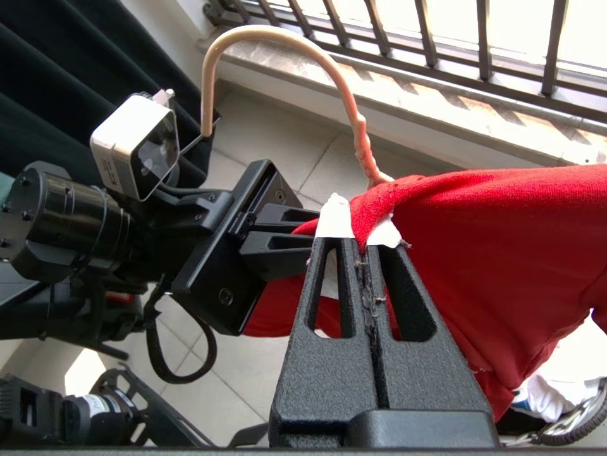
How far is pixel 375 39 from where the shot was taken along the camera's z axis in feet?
3.22

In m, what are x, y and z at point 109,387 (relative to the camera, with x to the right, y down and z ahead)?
(-0.320, 0.264, 0.684)

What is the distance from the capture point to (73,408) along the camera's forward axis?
0.59 metres

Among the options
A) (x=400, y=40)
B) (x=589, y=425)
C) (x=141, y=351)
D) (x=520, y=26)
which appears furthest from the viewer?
(x=141, y=351)

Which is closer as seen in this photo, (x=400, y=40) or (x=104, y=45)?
(x=104, y=45)

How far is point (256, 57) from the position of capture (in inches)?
51.55

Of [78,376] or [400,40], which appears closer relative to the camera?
[400,40]

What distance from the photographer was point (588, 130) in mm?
783

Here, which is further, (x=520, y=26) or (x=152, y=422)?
(x=520, y=26)

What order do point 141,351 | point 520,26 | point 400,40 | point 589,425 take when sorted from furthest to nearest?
1. point 141,351
2. point 400,40
3. point 520,26
4. point 589,425

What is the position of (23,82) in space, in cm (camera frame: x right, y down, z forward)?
(-42.8, -22.3, 63.9)

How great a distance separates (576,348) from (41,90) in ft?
2.92

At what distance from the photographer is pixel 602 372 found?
552 mm

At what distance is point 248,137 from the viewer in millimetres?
1597

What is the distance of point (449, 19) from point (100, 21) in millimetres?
673

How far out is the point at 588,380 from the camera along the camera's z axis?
0.56 metres

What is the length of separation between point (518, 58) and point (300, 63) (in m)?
0.61

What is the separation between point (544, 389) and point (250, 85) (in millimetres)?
1372

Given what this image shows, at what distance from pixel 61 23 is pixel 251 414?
1.02 m

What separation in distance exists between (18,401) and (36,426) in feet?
0.18

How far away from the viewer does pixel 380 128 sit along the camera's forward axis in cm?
118.8

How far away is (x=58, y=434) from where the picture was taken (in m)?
0.55

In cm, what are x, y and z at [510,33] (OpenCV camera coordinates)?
(41.9, -39.2, 80.3)
